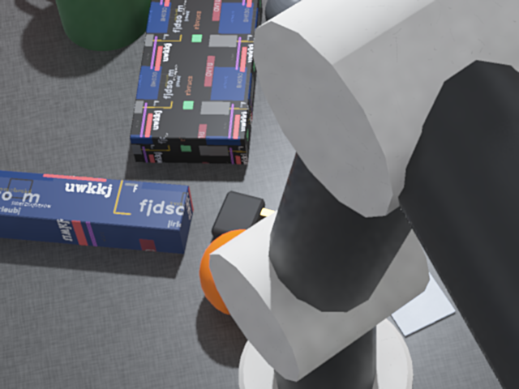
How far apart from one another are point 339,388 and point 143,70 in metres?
0.378

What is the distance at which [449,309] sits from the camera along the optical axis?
3.590ft

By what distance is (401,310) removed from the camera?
1.097 meters

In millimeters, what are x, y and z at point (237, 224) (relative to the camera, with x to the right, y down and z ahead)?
(-19, 26, 1141)

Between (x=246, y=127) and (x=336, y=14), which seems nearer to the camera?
(x=336, y=14)

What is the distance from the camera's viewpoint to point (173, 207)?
3.696ft

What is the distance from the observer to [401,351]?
104.0 cm

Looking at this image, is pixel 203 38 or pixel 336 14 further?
pixel 203 38

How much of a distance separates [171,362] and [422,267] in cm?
27.6

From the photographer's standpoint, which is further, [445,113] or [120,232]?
[120,232]

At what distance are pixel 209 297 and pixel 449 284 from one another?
1.727ft

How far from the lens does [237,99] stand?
1.186 meters

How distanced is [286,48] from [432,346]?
0.537 m

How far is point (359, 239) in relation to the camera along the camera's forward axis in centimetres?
73.4

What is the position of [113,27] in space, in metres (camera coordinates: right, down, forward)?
(-0.134, -0.154, 1.254)

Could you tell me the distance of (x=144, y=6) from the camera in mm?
1267

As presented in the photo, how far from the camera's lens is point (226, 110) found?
1.180 metres
